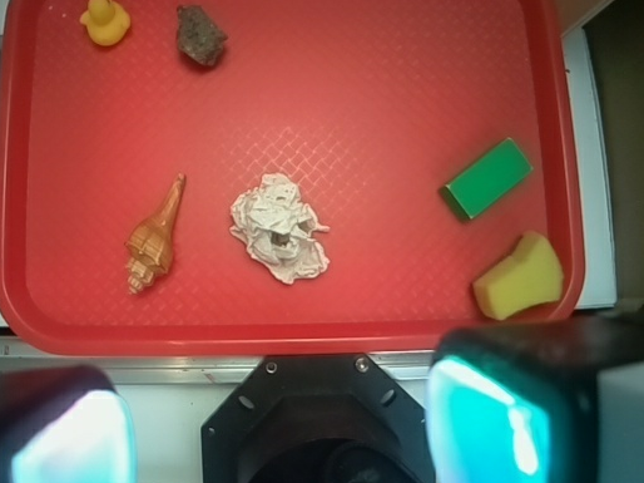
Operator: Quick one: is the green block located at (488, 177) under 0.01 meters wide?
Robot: No
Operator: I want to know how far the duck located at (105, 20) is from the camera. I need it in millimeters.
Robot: It's roughly 285 millimeters from the lens.
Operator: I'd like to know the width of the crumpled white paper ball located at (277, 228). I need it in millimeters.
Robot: The crumpled white paper ball located at (277, 228): about 52 millimeters.
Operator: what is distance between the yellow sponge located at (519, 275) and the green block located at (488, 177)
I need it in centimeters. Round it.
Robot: 7 centimeters or so.
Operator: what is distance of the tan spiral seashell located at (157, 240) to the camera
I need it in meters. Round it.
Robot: It's 0.27 meters away.
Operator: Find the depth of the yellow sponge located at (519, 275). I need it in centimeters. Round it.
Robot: 27 centimeters from the camera.
